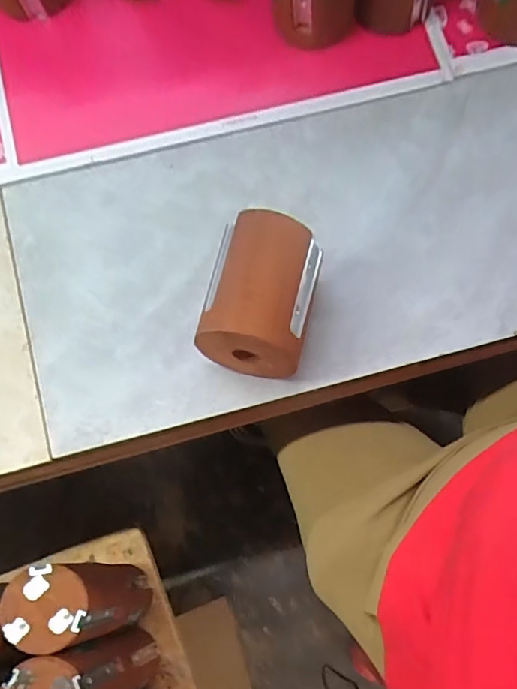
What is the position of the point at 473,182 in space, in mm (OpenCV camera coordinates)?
(208, -145, 497)

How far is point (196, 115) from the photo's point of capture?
60.8 centimetres

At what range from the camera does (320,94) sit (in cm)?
54.3

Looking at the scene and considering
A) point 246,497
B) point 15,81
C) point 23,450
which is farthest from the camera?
point 246,497

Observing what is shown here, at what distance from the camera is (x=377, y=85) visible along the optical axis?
53.6 cm

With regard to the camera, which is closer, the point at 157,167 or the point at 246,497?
the point at 157,167

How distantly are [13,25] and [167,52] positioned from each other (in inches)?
6.05

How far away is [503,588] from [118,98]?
58.2 centimetres

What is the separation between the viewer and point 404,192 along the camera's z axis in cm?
49.6

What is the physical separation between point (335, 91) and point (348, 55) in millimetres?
33

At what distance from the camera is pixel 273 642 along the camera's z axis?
964 millimetres

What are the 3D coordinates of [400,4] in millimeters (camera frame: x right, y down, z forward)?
(165, -355, 639)

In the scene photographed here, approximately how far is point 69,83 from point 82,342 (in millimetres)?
276

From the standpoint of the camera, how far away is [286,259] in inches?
15.54

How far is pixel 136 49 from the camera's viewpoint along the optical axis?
1.881 ft

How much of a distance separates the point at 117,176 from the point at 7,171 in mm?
98

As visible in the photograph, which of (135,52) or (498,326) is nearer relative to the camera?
(498,326)

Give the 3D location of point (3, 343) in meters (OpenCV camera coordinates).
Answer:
(-0.214, 0.010, 0.475)

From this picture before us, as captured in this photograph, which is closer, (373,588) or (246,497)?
(373,588)

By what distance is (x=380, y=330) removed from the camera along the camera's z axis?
1.439 ft

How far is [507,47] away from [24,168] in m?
0.476

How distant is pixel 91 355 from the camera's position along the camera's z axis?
461mm

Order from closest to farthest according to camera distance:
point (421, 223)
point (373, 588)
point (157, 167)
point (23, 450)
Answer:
point (373, 588), point (23, 450), point (421, 223), point (157, 167)
